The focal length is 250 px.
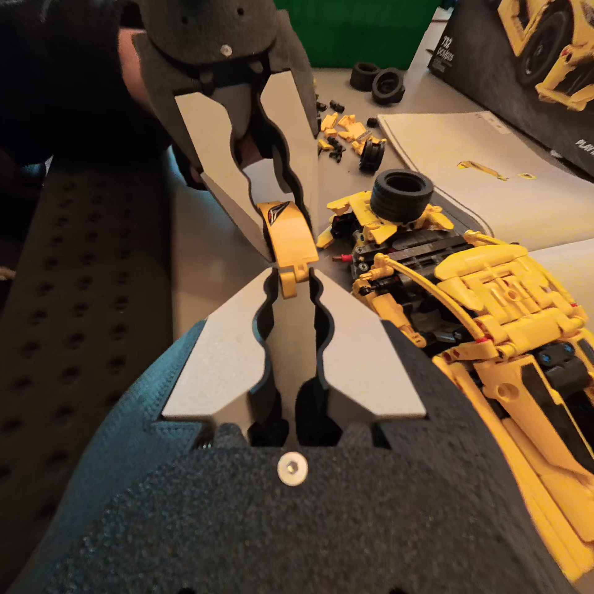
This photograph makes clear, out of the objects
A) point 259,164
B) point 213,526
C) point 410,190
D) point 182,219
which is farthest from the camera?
point 259,164

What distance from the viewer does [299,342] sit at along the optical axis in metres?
0.186

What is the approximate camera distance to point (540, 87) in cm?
33.2

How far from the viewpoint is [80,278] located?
6.88 inches

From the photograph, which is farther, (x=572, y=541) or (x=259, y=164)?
(x=259, y=164)

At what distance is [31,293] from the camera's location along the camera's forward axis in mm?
166

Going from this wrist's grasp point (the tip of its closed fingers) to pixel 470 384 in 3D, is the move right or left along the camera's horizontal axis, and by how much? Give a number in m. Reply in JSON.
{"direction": "right", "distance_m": 0.093}

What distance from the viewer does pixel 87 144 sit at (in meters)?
0.234

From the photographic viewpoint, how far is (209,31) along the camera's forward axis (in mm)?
134

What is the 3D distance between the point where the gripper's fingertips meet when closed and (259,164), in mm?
196

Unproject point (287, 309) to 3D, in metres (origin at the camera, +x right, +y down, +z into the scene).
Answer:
(-0.007, 0.010, 0.198)

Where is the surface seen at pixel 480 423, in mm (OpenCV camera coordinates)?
(45, 31, 61)

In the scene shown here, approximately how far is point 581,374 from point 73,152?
40.9 cm

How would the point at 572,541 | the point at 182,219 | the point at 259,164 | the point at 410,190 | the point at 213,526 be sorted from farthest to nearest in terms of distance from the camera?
the point at 259,164, the point at 182,219, the point at 410,190, the point at 572,541, the point at 213,526

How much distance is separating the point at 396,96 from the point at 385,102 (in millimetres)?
18

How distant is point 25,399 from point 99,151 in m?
0.226

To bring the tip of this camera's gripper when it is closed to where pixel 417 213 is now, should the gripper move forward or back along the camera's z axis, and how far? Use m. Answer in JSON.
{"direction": "forward", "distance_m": 0.036}

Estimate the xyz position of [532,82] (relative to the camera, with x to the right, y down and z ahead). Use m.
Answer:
(0.319, -0.291, 0.338)

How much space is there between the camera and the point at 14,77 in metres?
0.185

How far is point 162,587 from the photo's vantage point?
37 mm

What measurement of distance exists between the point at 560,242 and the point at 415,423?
29.7 cm

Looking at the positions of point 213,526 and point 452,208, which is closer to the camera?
point 213,526

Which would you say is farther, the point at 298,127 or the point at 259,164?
the point at 259,164

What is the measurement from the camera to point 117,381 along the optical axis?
0.145m

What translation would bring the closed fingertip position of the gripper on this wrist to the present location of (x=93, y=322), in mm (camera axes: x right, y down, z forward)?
(-130, 31, 8)

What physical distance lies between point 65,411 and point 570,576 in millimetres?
240

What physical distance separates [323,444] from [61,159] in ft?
1.085
